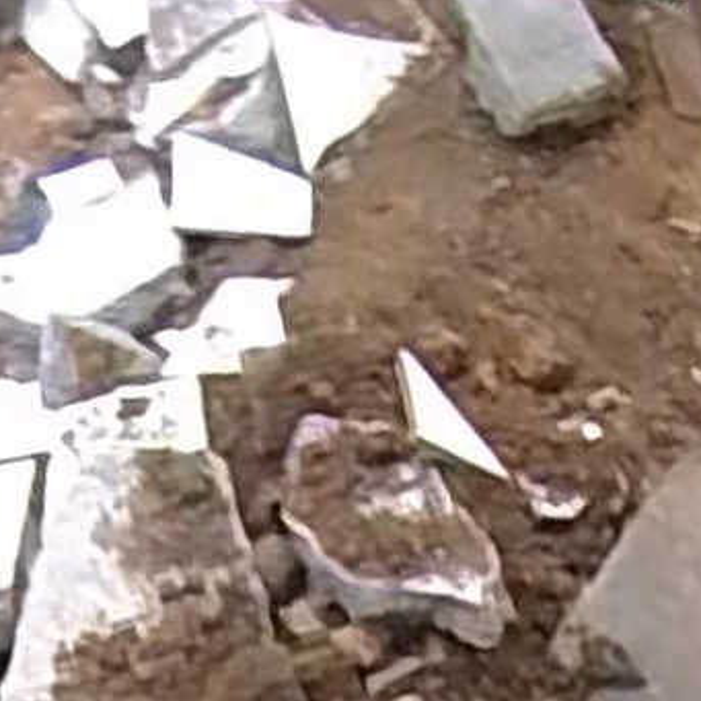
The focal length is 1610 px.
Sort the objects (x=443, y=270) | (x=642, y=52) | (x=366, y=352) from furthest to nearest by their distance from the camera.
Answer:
(x=642, y=52) > (x=443, y=270) > (x=366, y=352)

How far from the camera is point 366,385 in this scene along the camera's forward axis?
0.890 metres

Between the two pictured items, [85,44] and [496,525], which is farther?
[85,44]

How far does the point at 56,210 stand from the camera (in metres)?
1.142

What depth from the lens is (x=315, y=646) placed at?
800mm

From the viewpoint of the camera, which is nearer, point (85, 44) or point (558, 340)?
point (558, 340)

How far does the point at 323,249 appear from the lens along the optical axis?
105.1 centimetres

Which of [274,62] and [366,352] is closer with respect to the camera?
[366,352]

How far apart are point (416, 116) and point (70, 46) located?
0.272 m

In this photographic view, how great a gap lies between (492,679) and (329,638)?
0.271ft

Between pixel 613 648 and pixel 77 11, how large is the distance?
2.106ft

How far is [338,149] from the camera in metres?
1.103

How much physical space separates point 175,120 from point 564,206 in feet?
0.926

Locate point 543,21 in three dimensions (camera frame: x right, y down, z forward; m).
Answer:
(0.136, -0.233, 1.122)

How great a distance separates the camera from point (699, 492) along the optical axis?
873 mm

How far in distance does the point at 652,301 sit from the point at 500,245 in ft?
0.348

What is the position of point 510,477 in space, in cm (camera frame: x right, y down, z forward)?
(8.9, 7.1, 89.6)

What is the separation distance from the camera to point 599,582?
0.861 meters

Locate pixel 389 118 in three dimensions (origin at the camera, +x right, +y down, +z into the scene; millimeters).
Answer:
(27, -161, 1114)

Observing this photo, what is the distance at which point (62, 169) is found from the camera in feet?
3.822

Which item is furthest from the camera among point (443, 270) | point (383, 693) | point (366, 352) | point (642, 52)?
point (642, 52)

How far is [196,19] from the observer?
45.69 inches

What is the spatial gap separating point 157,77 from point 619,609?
0.537m
